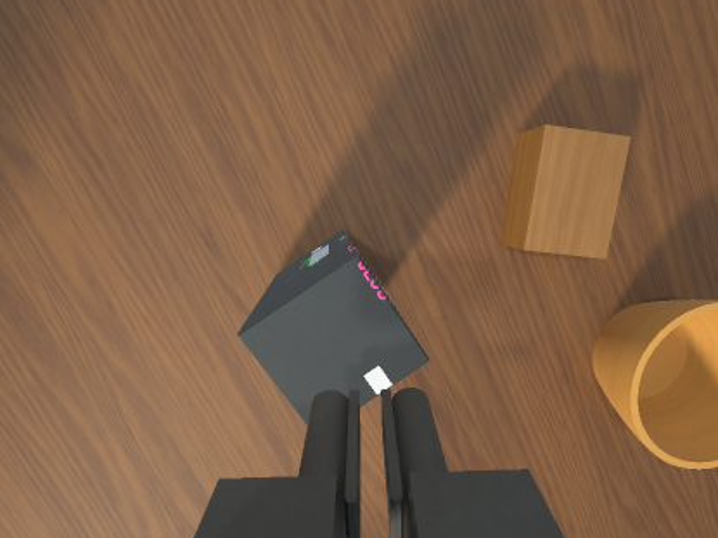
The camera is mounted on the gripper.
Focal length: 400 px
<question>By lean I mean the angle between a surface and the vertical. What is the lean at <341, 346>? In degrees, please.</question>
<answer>roughly 90 degrees</answer>
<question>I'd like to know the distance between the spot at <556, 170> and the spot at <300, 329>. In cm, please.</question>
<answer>roughly 19.1 cm</answer>
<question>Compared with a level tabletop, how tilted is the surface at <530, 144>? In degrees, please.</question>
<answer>roughly 90 degrees</answer>
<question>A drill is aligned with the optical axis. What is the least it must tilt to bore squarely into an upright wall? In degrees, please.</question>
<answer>roughly 79 degrees</answer>
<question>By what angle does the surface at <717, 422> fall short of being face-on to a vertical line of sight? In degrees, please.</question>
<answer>roughly 76 degrees</answer>
